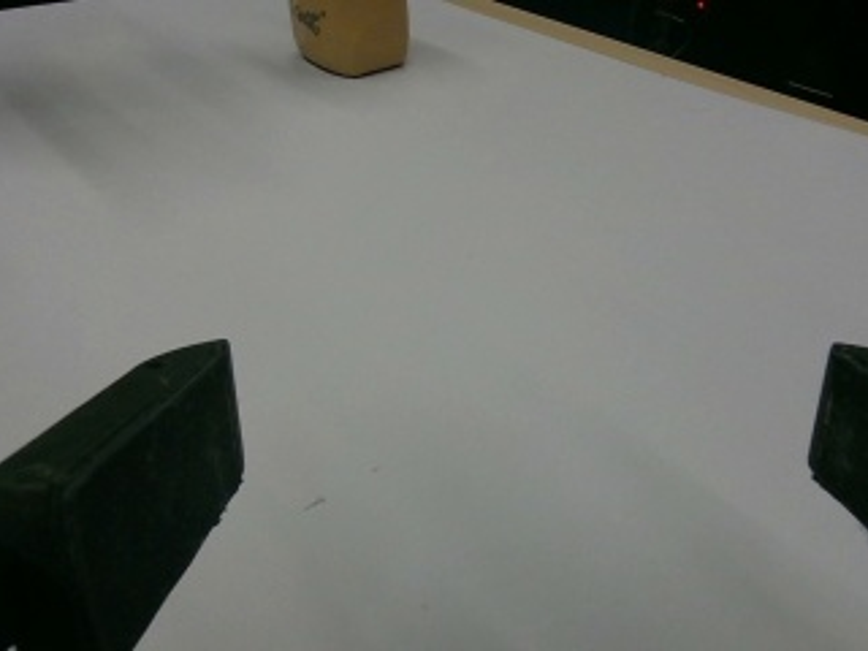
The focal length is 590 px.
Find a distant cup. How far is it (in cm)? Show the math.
Location: (353, 33)
Opposite edges: (297, 39), (408, 39)
Apparent size = 408 - 297 = 111 px
True size: about 7.4 cm
Distance from the camera = focal length * true size / apparent size = 590 * 7.4 / 111 = 39.3 cm
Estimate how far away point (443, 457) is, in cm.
17.6
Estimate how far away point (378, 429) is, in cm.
18.3
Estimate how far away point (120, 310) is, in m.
0.219
